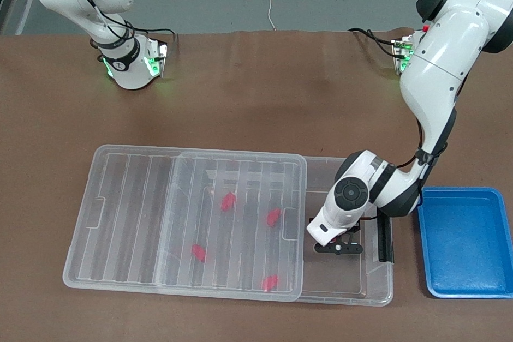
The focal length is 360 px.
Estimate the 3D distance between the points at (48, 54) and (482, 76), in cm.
161.1
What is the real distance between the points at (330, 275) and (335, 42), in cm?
87.4
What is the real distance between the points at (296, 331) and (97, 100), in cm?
104.2
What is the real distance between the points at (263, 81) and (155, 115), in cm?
40.1
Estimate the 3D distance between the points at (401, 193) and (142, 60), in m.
0.986
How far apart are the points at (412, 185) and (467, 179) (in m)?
0.520
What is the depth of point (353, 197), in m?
0.725
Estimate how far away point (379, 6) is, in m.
2.520
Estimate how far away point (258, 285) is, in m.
0.872
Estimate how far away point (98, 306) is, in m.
1.039
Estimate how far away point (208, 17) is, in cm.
251.1
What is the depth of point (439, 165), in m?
1.174
